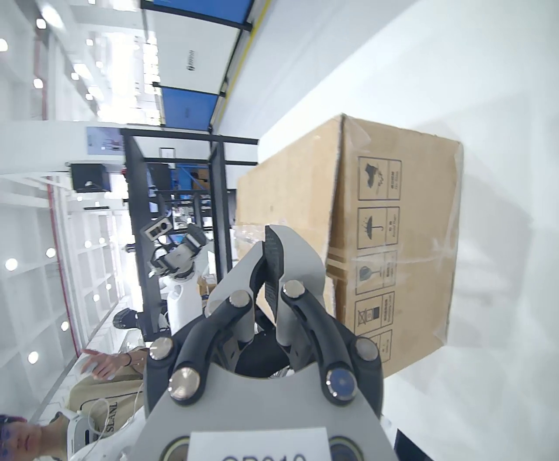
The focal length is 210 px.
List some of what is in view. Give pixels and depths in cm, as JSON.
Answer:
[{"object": "box", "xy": [384, 244], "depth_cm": 18.1}]

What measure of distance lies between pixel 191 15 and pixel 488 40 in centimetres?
297.5

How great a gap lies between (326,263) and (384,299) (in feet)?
0.219

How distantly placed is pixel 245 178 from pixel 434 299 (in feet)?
1.073

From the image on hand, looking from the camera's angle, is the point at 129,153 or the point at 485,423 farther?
the point at 129,153

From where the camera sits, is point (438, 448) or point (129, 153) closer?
point (438, 448)

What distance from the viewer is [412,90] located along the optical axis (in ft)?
0.836

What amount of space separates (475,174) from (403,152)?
10.5cm

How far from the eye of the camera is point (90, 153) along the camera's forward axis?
3401 mm

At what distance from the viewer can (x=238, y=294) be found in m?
0.085

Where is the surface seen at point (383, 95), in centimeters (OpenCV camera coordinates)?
(15.2, -19.1, 29.3)

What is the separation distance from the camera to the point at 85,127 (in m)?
3.307

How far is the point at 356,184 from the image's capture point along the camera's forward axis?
0.162 m

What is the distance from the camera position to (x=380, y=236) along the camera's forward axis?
0.178 meters

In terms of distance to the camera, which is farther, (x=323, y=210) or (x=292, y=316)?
(x=323, y=210)

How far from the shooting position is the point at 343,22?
3.822 ft

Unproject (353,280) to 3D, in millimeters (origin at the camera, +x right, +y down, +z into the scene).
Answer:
(62, 44, 173)

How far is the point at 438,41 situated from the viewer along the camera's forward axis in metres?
0.216
